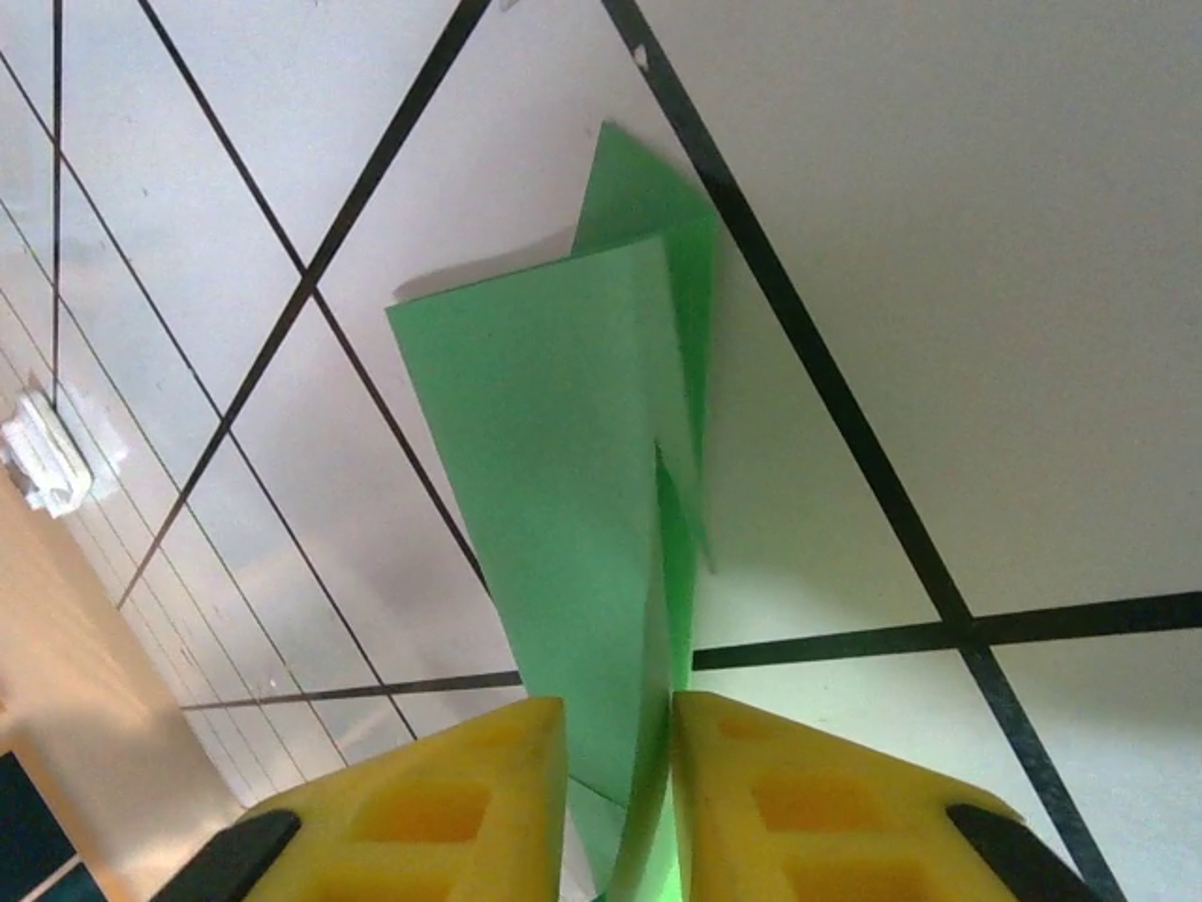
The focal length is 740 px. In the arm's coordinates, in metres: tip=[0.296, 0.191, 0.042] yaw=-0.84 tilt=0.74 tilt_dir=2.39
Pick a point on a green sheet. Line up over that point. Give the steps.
Green sheet: pixel (556, 374)
Going straight down, the gripper lands at: (750, 609)
Offset right in the picture ≈ -0.032 m
Offset up in the picture ≈ 0.032 m
Picture right, in the arm's axes = (cos(yaw), sin(yaw)) = (cos(-0.84), sin(-0.84)) = (0.667, -0.745)
Picture up, in the arm's axes = (-sin(yaw), cos(yaw)) = (0.745, 0.667)
Move = offset right × picture right + offset up × picture up = -0.032 × (0.667, -0.745) + 0.032 × (0.745, 0.667) = (0.002, 0.045) m
Target = tip + move = (0.296, 0.191) + (0.002, 0.045) = (0.298, 0.236) m
Distance to move = √(0.002² + 0.045²) = 0.045 m
Lined up to begin with (within 0.02 m)? 0.045 ≥ 0.02, so no
